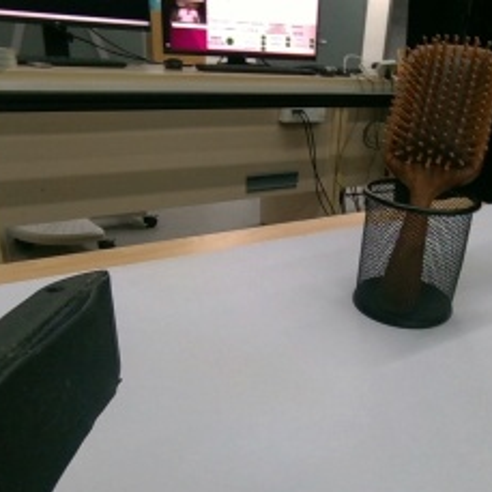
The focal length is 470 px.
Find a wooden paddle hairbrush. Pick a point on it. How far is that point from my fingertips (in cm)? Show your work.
Where the fingertips would meet: pixel (330, 288), depth ~ 11.4 cm
Wooden paddle hairbrush: pixel (450, 69), depth ~ 37.3 cm
Ahead = object depth - fingertip depth = 37.3 - 11.4 = 25.9 cm
Right of the fingertips ~ 11.8 cm
Down from the fingertips ~ -15.9 cm
Straight-line distance = sqrt(ahead**2 + right**2 + down**2) = sqrt(25.9**2 + 11.8**2 + (-15.9)**2) = 32.6 cm
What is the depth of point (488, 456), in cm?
24.6
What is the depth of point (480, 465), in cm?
24.0
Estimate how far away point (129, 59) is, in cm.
180.4
